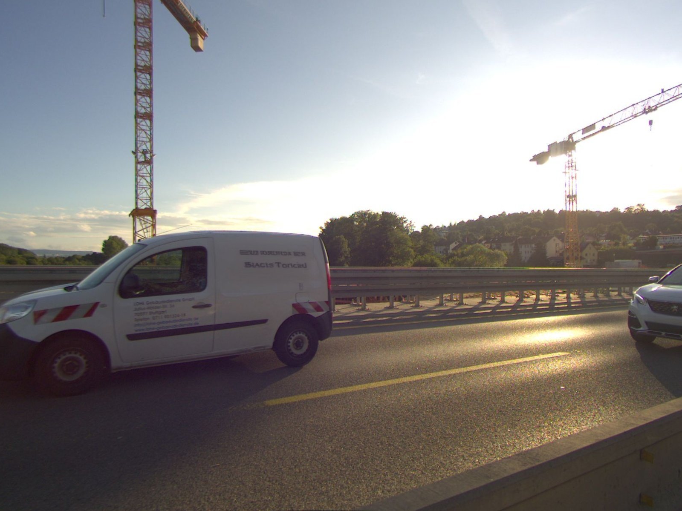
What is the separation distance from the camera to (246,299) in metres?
5.36

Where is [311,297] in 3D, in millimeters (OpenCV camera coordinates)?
(-416, 560, 5813)

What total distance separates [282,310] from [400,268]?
24.2 ft

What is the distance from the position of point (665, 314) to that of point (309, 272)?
7056mm

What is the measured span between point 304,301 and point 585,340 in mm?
5543

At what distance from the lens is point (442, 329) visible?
28.5 ft

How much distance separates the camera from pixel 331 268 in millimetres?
6094

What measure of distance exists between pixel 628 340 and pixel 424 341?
3874 mm

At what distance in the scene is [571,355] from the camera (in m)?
6.67

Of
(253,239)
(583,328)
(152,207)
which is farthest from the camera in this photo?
(152,207)

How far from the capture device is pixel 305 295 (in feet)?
18.9

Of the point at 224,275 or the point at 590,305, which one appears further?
the point at 590,305

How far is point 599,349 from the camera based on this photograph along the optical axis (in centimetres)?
713

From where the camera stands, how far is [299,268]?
5.79 meters

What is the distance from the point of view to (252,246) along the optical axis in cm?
554

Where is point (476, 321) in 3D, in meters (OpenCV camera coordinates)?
(3.17, 1.49, 9.97)

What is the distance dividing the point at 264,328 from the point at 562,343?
17.9 feet

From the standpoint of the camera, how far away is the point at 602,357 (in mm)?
6556

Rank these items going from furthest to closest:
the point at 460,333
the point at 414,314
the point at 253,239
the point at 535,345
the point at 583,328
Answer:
the point at 414,314, the point at 583,328, the point at 460,333, the point at 535,345, the point at 253,239

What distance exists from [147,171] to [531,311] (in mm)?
45017

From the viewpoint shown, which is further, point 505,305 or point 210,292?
point 505,305

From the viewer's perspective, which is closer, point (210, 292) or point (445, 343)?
point (210, 292)

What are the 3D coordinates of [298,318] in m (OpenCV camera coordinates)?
(-0.59, 0.83, 5.75)
